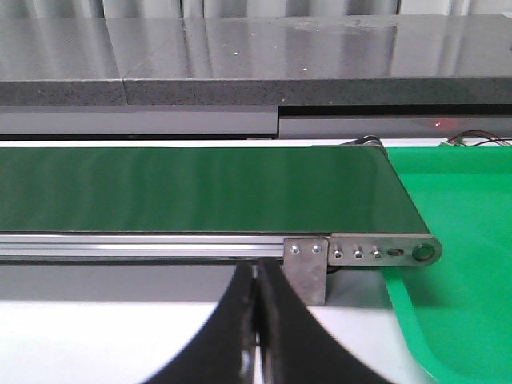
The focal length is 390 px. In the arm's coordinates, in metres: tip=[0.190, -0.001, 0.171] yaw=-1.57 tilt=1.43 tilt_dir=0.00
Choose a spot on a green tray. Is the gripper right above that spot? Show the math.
Green tray: at (452, 304)
Spot straight below the gripper: below the image
Offset right in the image ≈ 0.153 m
Offset up in the image ≈ 0.146 m
Image right, in the arm's axes = (cos(yaw), sin(yaw)) = (cos(-1.57), sin(-1.57)) = (0.001, -1.000)
Image up, in the arm's axes = (-sin(yaw), cos(yaw)) = (1.000, 0.001)
Move = offset right * image right + offset up * image up = 0.153 * (0.001, -1.000) + 0.146 * (1.000, 0.001) = (0.146, -0.153) m
Target = tip + move = (0.190, -0.001) + (0.146, -0.153) = (0.336, -0.154) m
Length of the move = sqrt(0.146^2 + (-0.153)^2) = 0.211 m
Lined up (within 0.02 m)? 0.211 >= 0.02, so no
